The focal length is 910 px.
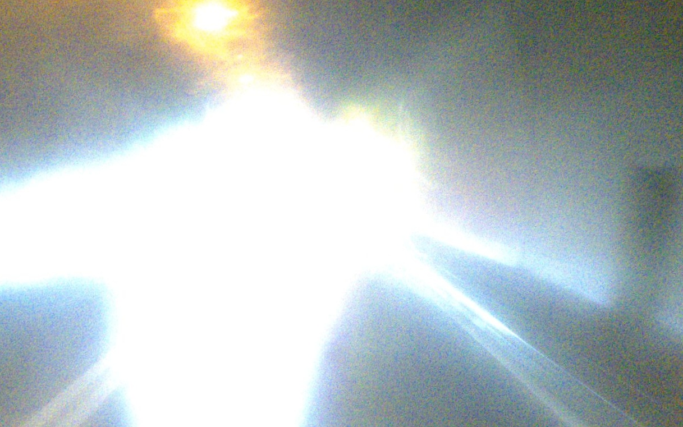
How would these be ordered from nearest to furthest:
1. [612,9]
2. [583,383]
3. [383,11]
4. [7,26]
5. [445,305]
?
[583,383]
[612,9]
[445,305]
[7,26]
[383,11]

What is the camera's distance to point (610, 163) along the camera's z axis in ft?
34.4

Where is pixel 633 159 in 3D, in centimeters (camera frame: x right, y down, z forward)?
(327, -58, 1019)

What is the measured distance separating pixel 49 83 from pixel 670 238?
57.2 ft

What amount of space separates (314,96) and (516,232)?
59482mm

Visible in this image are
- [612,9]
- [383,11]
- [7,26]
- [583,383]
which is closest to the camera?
[583,383]

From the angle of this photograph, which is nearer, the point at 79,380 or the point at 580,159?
the point at 79,380

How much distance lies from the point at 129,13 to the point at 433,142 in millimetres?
55969

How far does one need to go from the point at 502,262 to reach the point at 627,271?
18.7 ft

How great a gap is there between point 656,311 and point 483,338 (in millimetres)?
2019

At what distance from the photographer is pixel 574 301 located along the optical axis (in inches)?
425

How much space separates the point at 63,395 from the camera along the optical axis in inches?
263

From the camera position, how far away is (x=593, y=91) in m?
11.4

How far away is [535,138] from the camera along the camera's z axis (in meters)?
14.3

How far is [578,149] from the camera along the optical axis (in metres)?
12.2

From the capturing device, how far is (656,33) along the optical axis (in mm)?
9170

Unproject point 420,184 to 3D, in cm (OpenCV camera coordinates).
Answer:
(642, -228, 7418)

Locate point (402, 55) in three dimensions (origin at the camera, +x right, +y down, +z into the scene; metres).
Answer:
(4.98, -12.20, 73.30)

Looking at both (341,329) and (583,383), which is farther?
(341,329)

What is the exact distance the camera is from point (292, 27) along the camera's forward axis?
72810 mm

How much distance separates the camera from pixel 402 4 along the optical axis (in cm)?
7263

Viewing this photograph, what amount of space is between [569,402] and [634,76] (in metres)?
4.54

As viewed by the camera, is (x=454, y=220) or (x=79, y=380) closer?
(x=79, y=380)
